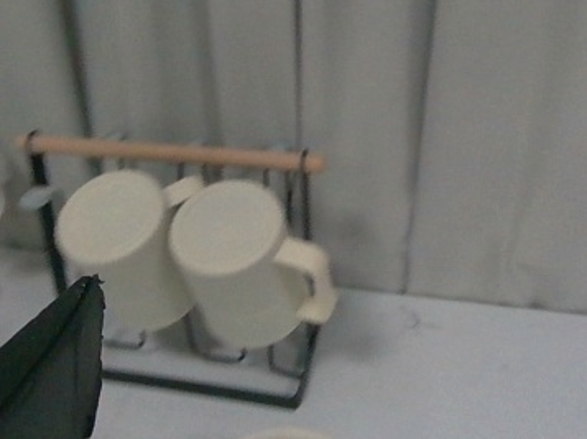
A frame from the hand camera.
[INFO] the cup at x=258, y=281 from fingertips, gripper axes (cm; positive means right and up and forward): -3, -22, +23
